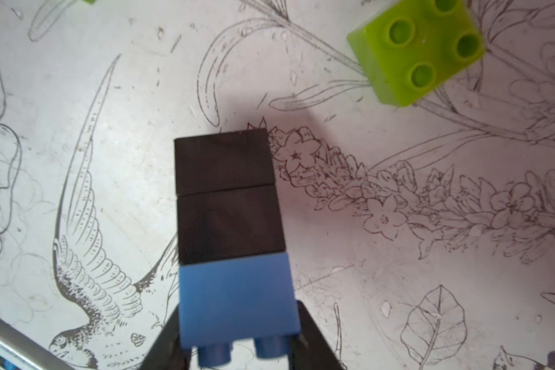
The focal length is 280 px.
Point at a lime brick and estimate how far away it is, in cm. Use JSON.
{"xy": [420, 42], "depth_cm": 9.6}
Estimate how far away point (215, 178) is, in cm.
9.0
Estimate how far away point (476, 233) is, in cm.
13.2
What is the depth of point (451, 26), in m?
0.094
